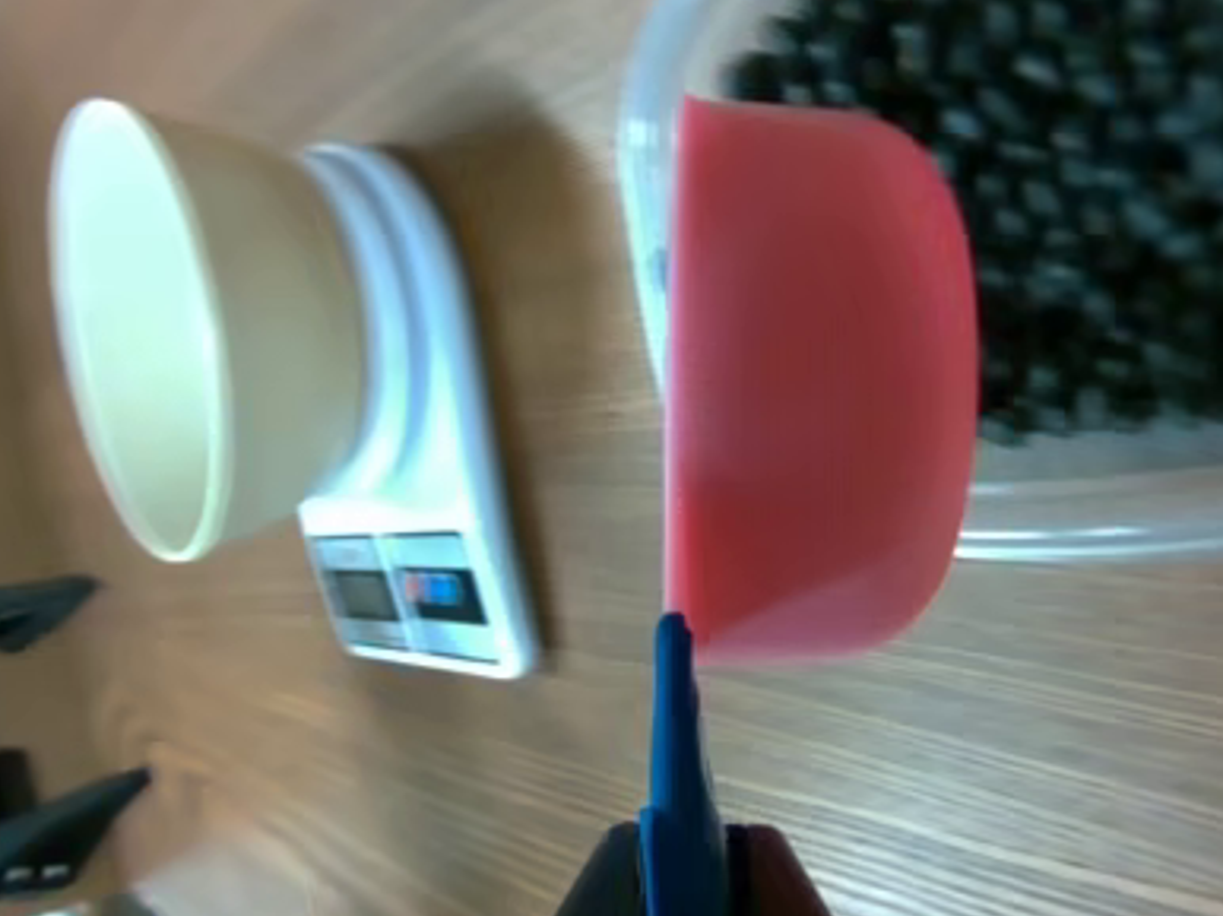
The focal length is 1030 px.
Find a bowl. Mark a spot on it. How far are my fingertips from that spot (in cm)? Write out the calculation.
Where the fingertips would meet: pixel (696, 876), depth ~ 9.5 cm
Bowl: pixel (207, 293), depth ~ 31.7 cm
Ahead = object depth - fingertip depth = 31.7 - 9.5 = 22.2 cm
Right of the fingertips ~ -15.2 cm
Down from the fingertips ~ -9.9 cm
Distance = sqrt(ahead**2 + right**2 + down**2) = sqrt(22.2**2 + (-15.2)**2 + (-9.9)**2) = 28.7 cm
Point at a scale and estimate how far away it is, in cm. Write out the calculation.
Position in the image: (403, 518)
Edge pixels: (332, 147), (435, 666)
Size in the image = sqrt((435 - 332)**2 + (666 - 147)**2) = 529 px
Physical size ~ 21.3 cm
Distance from the camera = focal length * physical size / size in the image = 1030 * 21.3 / 529 = 41.5 cm
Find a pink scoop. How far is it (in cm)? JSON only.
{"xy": [819, 293], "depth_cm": 11.8}
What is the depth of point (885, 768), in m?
0.29
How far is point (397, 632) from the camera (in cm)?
45.6
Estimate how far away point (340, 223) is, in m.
0.37
